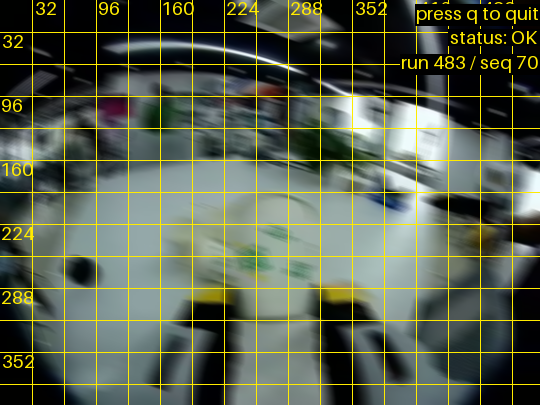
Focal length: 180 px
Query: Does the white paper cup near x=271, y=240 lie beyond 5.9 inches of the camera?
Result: no
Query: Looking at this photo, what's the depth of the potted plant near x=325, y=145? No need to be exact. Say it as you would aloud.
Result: twenty-seven inches
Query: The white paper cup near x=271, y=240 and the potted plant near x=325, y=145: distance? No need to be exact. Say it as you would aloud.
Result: twenty-seven inches
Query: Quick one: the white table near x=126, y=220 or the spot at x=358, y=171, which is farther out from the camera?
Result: the spot at x=358, y=171
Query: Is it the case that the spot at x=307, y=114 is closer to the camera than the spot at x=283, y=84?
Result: yes
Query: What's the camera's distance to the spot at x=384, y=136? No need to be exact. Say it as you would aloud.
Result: one hundred eighty-two inches
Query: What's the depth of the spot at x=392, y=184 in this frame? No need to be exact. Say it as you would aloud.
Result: forty-two inches
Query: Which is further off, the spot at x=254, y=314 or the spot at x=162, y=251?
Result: the spot at x=162, y=251
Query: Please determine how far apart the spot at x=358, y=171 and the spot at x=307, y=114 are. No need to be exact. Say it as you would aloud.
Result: forty-six inches
